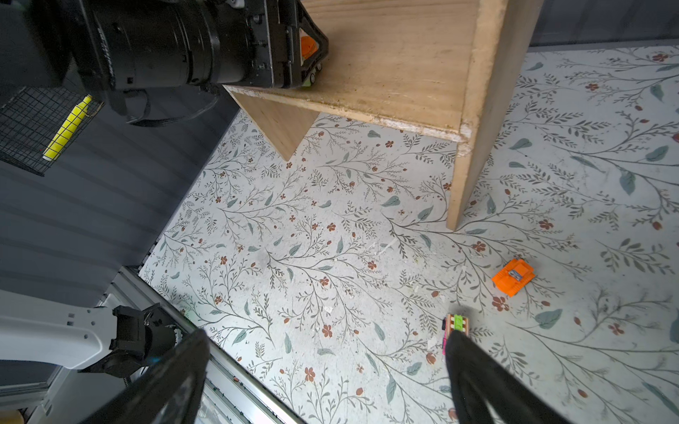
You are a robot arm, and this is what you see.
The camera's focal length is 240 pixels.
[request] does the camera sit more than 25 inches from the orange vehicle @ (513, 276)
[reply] No.
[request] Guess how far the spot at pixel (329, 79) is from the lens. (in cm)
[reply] It's about 30.1 centimetres away.
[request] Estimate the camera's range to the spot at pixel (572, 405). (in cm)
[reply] 28.0 centimetres from the camera.
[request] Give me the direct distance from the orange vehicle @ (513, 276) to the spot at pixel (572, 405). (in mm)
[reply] Roughly 130 millimetres in a straight line.
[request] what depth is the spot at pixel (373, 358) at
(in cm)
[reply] Roughly 35.6 centimetres from the viewpoint.
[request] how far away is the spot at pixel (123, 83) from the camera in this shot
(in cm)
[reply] Maybe 14.6 centimetres.
